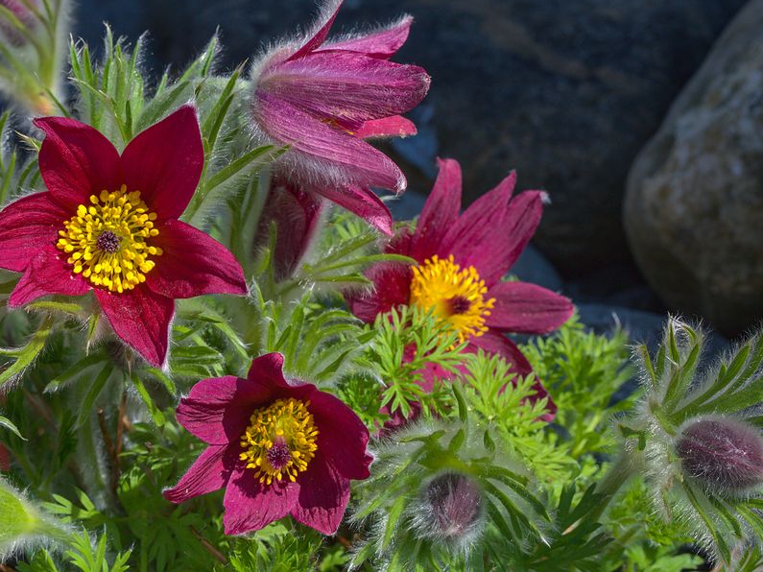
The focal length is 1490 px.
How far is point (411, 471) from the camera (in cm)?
36.2
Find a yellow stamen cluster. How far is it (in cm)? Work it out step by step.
Position in the image: (111, 240)
Endpoints: (104, 288), (122, 184)
Apparent size = √((122 - 104)² + (288 - 184)²) = 106 px
Physical size ≈ 2.4 cm
Distance = focal length · physical size / apparent size = 1490 · 2.4 / 106 = 33.7 cm
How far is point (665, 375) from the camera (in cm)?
35.9
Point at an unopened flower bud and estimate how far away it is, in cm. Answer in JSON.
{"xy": [726, 455], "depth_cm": 33.8}
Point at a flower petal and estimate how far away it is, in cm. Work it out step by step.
Position in the image: (346, 87)
Endpoints: (258, 82), (425, 89)
Apparent size = √((425 - 258)² + (89 - 82)²) = 167 px
Physical size ≈ 3.9 cm
Distance = focal length · physical size / apparent size = 1490 · 3.9 / 167 = 34.8 cm
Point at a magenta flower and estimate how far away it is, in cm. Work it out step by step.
Position in the image: (112, 227)
Endpoints: (7, 206), (237, 262)
Apparent size = √((237 - 7)² + (262 - 206)²) = 237 px
Physical size ≈ 5.4 cm
Distance = focal length · physical size / apparent size = 1490 · 5.4 / 237 = 33.9 cm
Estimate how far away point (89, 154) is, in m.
0.336
